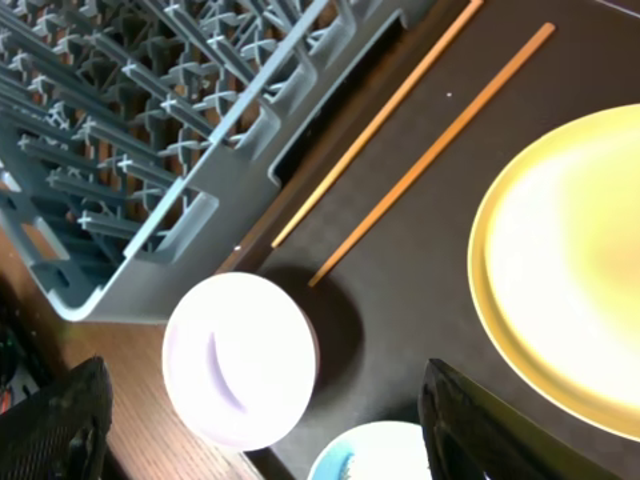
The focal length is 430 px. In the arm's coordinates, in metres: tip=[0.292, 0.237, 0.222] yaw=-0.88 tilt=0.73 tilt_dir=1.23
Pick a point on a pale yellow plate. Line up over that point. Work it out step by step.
Pale yellow plate: at (598, 267)
Going straight down, the gripper lands at: (398, 343)
Offset right in the picture ≈ 0.117 m
Offset up in the picture ≈ 0.047 m
Picture right, in the arm's axes = (cos(yaw), sin(yaw)) = (cos(-0.88), sin(-0.88)) = (0.637, -0.771)
Picture up, in the arm's axes = (-sin(yaw), cos(yaw)) = (0.771, 0.637)
Move = offset right × picture right + offset up × picture up = 0.117 × (0.637, -0.771) + 0.047 × (0.771, 0.637) = (0.111, -0.060) m
Target = tip + move = (0.292, 0.237) + (0.111, -0.060) = (0.403, 0.177) m
Distance to move = √(0.111² + (-0.060)²) = 0.126 m
Lined up already (within 0.02 m)? 0.126 ≥ 0.02, so no
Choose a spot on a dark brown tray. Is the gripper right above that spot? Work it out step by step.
Dark brown tray: at (411, 307)
Going straight down, the gripper lands at: (398, 343)
Offset right in the picture ≈ 0.010 m
Offset up in the picture ≈ 0.024 m
Picture right, in the arm's axes = (cos(yaw), sin(yaw)) = (cos(-0.88), sin(-0.88)) = (0.637, -0.771)
Picture up, in the arm's axes = (-sin(yaw), cos(yaw)) = (0.771, 0.637)
Move = offset right × picture right + offset up × picture up = 0.010 × (0.637, -0.771) + 0.024 × (0.771, 0.637) = (0.025, 0.008) m
Target = tip + move = (0.292, 0.237) + (0.025, 0.008) = (0.317, 0.245) m
Distance to move = √(0.025² + 0.008²) = 0.026 m
Lined up (within 0.02 m)? 0.026 ≥ 0.02, so no
